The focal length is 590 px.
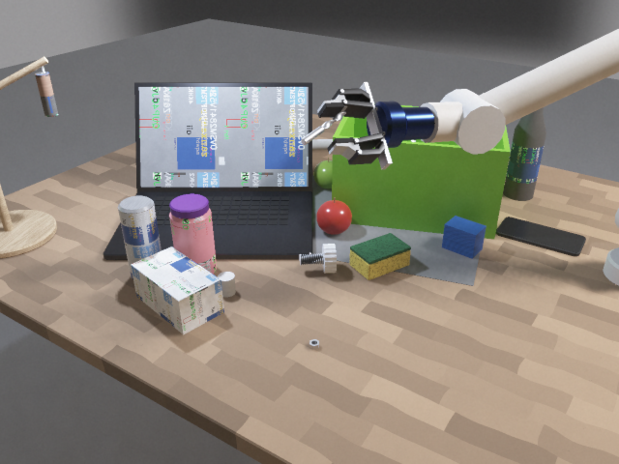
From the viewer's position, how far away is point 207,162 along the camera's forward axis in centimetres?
120.1

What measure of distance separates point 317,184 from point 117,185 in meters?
0.424

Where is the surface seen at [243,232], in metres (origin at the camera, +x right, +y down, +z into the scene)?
(-0.119, 0.001, 1.063)

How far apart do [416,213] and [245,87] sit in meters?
0.430

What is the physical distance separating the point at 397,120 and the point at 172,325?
1.416 feet

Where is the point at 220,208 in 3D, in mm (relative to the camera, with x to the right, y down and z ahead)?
(-172, -46, 1143)

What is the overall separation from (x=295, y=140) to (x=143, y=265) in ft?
1.464

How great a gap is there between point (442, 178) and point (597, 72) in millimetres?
329

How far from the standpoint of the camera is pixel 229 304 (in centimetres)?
90.2

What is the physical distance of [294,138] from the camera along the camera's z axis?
1.197m

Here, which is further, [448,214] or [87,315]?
[448,214]

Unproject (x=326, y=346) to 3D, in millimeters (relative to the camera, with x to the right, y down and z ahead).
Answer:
(24, 159, 819)

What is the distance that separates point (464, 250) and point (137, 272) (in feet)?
1.760

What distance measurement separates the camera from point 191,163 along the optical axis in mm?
1201

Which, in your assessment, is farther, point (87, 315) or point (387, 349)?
point (87, 315)

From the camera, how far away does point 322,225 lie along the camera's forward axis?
3.462 ft

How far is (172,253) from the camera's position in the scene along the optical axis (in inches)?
36.00

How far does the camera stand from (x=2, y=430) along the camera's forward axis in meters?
1.729

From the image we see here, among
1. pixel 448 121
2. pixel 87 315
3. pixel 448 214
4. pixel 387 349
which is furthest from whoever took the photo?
pixel 448 214

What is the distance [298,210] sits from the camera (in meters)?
1.135

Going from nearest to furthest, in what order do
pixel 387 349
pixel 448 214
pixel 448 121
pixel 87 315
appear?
pixel 448 121
pixel 387 349
pixel 87 315
pixel 448 214

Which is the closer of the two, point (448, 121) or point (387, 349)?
point (448, 121)

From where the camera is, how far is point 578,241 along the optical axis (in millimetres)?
1041
